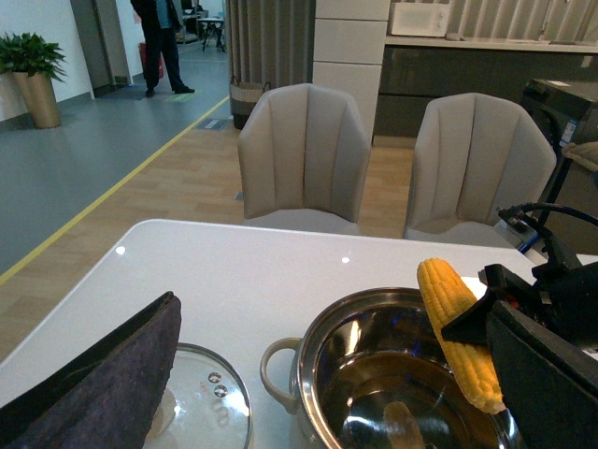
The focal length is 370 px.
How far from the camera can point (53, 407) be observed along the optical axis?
60mm

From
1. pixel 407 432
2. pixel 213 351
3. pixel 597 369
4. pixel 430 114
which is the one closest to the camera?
pixel 597 369

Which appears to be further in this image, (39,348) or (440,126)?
(440,126)

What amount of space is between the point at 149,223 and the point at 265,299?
1.244ft

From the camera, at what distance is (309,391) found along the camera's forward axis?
33.2 centimetres

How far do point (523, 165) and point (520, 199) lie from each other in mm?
120

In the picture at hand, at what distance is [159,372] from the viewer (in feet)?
0.289

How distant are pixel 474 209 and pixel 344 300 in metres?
1.162

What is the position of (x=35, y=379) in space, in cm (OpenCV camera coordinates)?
(-34.9, 19.8, 49.0)

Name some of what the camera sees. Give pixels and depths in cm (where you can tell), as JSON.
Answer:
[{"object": "glass lid", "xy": [201, 398]}, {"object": "corn", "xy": [446, 296], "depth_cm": 32.9}]

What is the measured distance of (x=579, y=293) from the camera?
9.93 inches

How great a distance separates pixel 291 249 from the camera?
2.514 feet

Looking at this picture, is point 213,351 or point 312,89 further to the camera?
point 312,89

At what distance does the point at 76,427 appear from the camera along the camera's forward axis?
0.199 ft

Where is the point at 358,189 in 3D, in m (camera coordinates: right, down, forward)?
(0.217, -0.146, 1.352)

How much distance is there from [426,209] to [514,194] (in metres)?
0.296

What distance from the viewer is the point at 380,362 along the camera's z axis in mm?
437

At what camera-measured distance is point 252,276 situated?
690 millimetres
